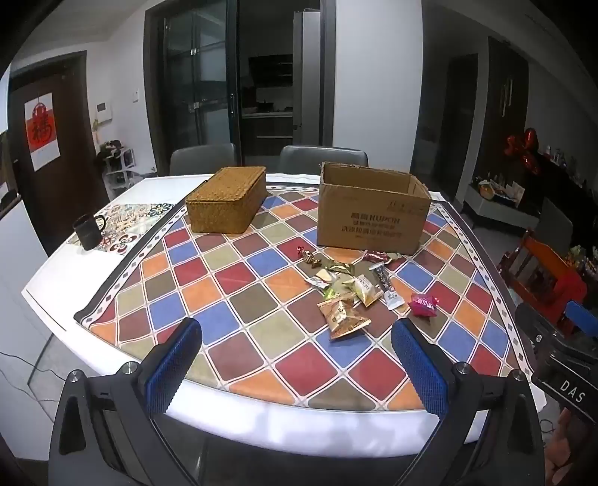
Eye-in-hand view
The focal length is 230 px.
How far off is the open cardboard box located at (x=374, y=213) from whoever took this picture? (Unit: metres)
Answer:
About 0.434 metres
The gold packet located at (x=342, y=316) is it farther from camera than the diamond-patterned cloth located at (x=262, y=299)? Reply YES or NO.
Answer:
NO
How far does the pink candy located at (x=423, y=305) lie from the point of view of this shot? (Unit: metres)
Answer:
About 0.334 metres
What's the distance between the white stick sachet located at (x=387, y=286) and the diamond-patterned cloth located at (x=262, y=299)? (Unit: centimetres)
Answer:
About 22.7 centimetres
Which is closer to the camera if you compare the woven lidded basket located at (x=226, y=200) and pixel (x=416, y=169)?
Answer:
The woven lidded basket located at (x=226, y=200)
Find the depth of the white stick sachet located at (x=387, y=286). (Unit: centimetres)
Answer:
About 39.4 centimetres
